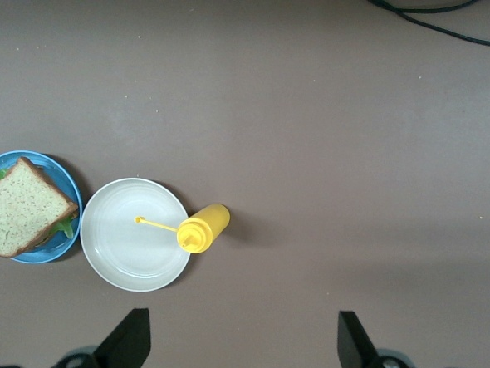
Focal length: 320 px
Q: Would the hand remain short of the yellow squeeze bottle following a 50 cm forward move along its axis?
A: no
Q: Compute the lateral displacement of the yellow squeeze bottle from the center of the fingertips. Tell me briefly.
A: 7.5 cm left, more or less.
